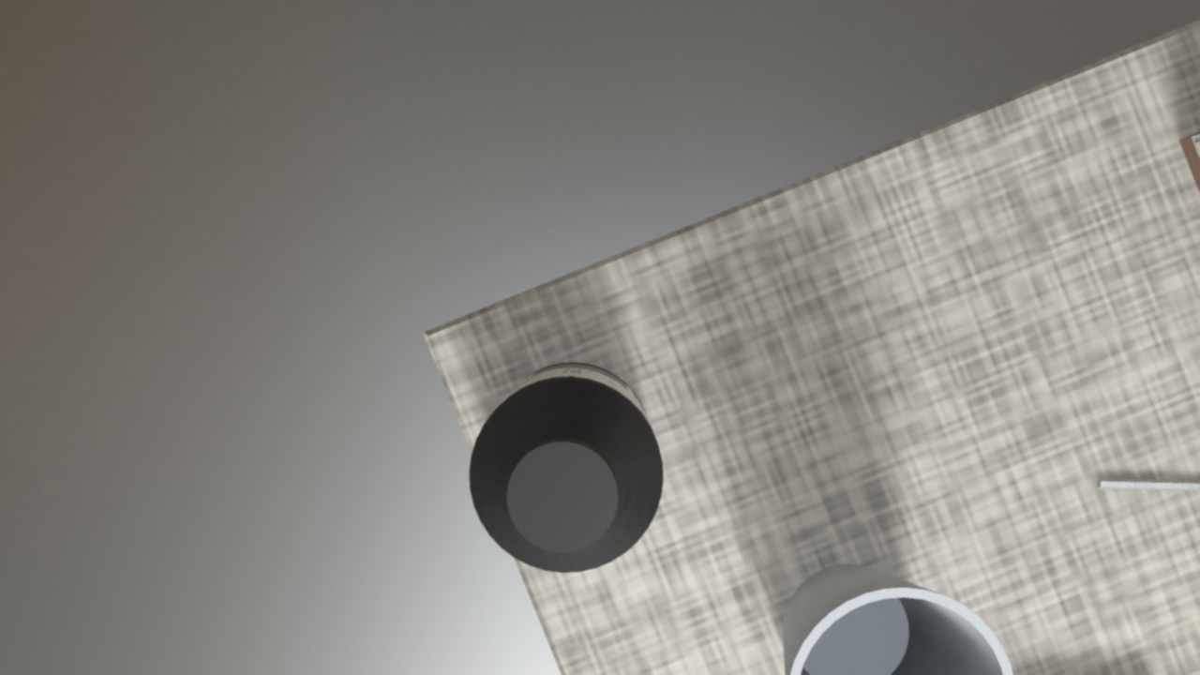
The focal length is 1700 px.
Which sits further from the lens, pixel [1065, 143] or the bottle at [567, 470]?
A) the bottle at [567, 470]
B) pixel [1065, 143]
B) pixel [1065, 143]

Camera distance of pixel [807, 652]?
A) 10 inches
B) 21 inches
B) 21 inches

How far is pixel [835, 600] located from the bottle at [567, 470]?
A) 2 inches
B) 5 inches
B) 5 inches

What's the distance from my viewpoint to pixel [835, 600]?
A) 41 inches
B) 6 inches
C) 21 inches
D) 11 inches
C) 21 inches

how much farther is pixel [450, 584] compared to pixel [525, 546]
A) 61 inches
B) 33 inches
B) 33 inches

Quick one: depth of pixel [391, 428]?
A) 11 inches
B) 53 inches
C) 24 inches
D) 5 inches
B) 53 inches

